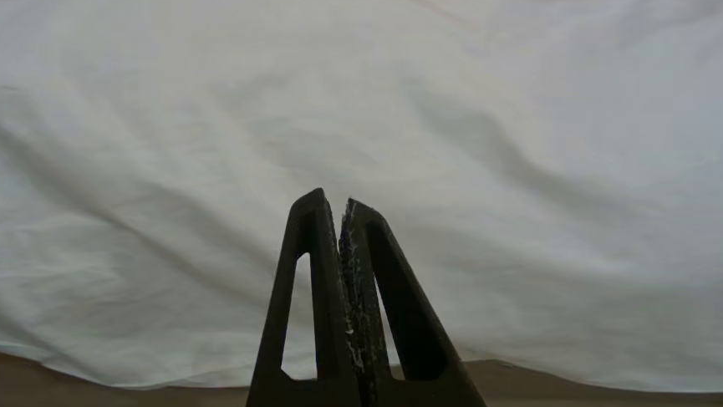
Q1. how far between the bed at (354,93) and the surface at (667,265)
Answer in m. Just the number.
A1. 0.21

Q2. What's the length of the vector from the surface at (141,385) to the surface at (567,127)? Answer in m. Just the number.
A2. 0.32

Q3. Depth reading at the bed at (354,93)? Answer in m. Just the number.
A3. 0.32

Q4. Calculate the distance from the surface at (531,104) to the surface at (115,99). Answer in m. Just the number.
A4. 0.24

